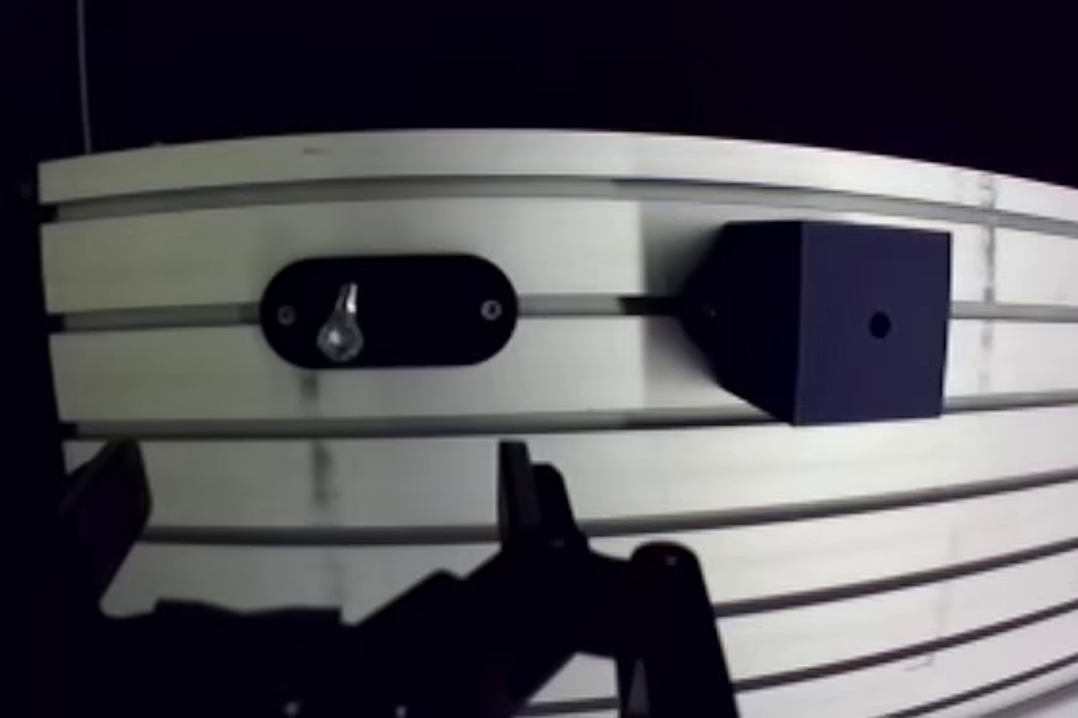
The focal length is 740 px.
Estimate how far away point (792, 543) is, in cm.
33.0
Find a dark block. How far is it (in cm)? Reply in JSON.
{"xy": [815, 300], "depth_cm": 23.5}
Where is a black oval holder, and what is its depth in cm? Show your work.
Pixel: (436, 300)
Edge pixels: (260, 314), (516, 308)
Size in pixels = √((516 - 260)² + (314 - 308)²) = 256 px
Physical size ≈ 10.4 cm
Distance = focal length · physical size / size in pixels = 740 · 10.4 / 256 = 30.1 cm
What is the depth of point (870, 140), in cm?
29.6
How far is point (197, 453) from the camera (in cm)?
31.1
